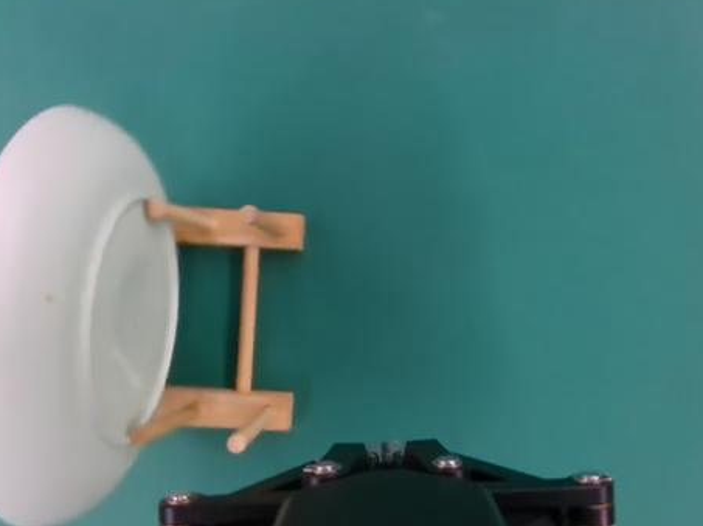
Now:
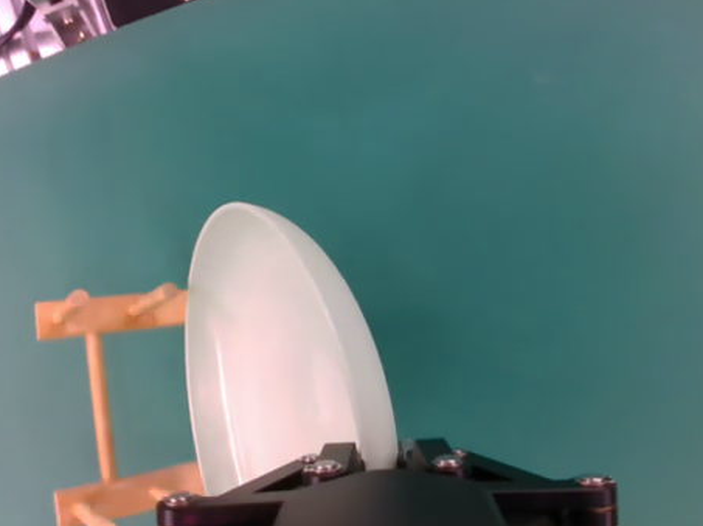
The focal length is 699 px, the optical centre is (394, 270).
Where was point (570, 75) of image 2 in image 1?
[471, 17]
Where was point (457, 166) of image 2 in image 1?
[321, 95]
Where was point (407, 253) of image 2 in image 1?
[245, 182]
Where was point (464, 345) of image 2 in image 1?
[287, 296]
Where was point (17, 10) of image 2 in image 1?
out of view
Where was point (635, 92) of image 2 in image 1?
[539, 52]
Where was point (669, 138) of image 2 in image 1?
[565, 112]
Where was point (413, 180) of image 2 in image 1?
[270, 101]
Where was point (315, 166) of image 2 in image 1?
[163, 63]
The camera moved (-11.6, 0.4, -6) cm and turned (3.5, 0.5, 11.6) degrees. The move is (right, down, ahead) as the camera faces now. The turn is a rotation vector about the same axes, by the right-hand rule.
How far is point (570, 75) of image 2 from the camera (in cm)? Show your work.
In image 1: (471, 17)
Lens distortion: small
Corrected for the turn = (471, 17) rotated by (-3.5, -0.5, -11.6) degrees = (416, 55)
Disparity in x = 416 - 570 = -154 px
Pixels from centre = 416 - 394 = 22 px
Depth = (focal length * move right - pixels from centre * move ahead) / disparity = (699 * (-11.6) - 22 * (-6)) / (-154) = (-8108.4 - (-132)) / (-154) = -7976.4 / (-154) = 51.8 cm
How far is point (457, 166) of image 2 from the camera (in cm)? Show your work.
In image 1: (321, 95)
Lens distortion: small
Corrected for the turn = (321, 95) rotated by (-3.5, -0.5, -11.6) degrees = (287, 158)
Disparity in x = 287 - 457 = -170 px
Pixels from centre = 287 - 394 = -107 px
Depth = (focal length * move right - pixels from centre * move ahead) / disparity = (699 * (-11.6) - (-107) * (-6)) / (-170) = (-8108.4 - 642) / (-170) = -8750.4 / (-170) = 51.5 cm
